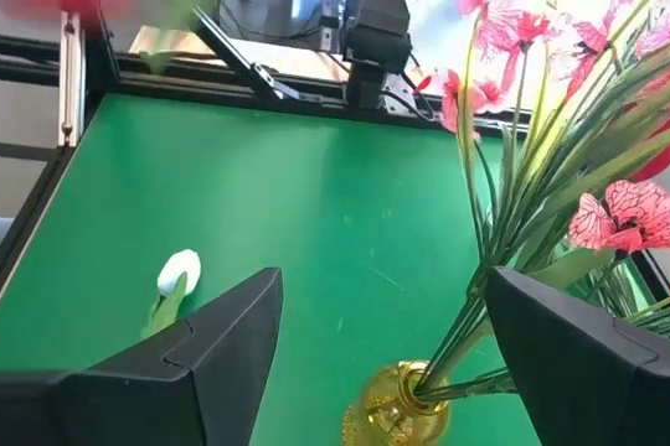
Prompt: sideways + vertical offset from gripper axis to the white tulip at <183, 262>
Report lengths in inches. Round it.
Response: It's 7 inches to the left and 4 inches down in the gripper's frame.

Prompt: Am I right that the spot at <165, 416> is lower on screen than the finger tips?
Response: Yes.

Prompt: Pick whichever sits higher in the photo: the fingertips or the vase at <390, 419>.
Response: In the photo, the fingertips appear higher than the vase at <390, 419>.

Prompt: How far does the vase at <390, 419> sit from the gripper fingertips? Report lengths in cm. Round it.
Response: 19 centimeters from the fingertips.

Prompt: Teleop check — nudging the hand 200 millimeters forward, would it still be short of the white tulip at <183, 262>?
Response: yes

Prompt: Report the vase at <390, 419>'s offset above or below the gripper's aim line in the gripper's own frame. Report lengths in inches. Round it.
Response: The gripper's vertical error to the vase at <390, 419>, expressed in its own frame, is 6 inches down.

